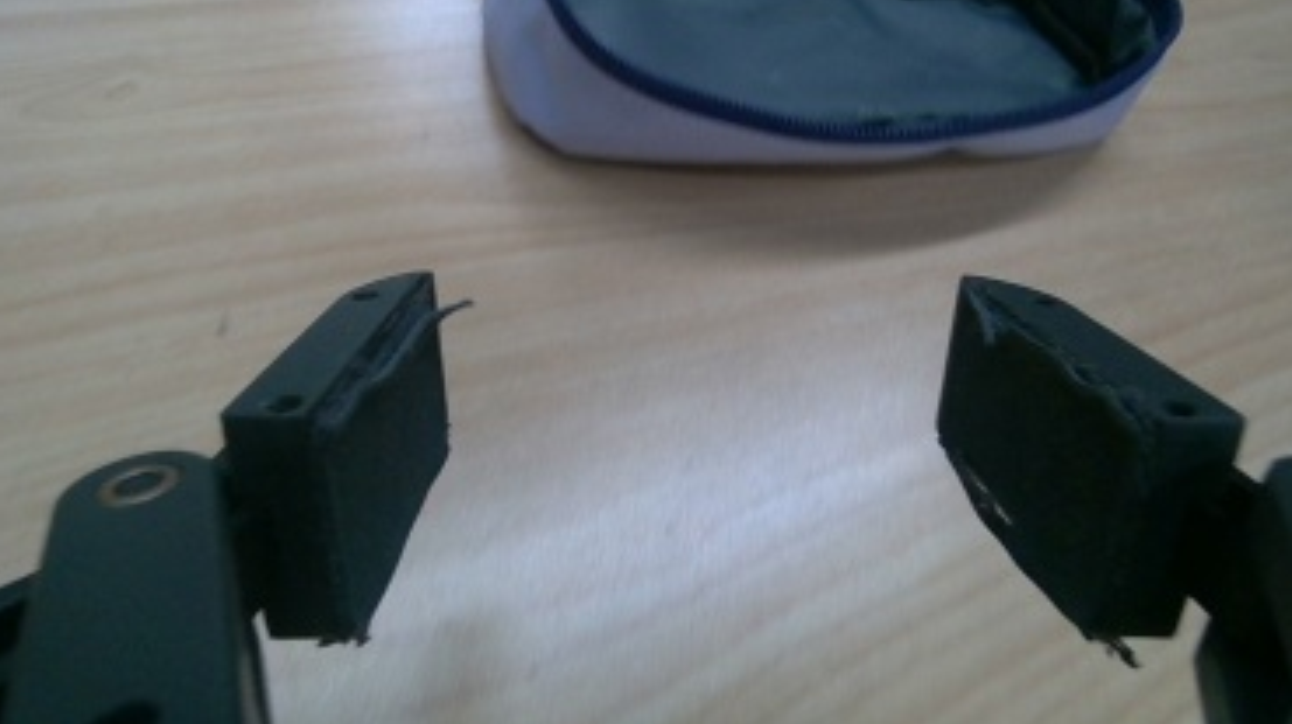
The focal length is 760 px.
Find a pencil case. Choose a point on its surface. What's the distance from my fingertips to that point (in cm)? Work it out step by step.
Where the fingertips would meet: pixel (715, 349), depth ≈ 11.2 cm
Pencil case: pixel (726, 40), depth ≈ 25.9 cm
Ahead = object depth − fingertip depth = 25.9 − 11.2 = 14.7 cm
Right of the fingertips ≈ 1.7 cm
Down from the fingertips ≈ -10.3 cm
Straight-line distance = √(ahead² + right² + down²) = √(14.7² + 1.7² + (-10.3)²) = 18.0 cm
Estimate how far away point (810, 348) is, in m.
0.20
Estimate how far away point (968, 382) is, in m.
0.10
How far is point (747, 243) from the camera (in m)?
0.22
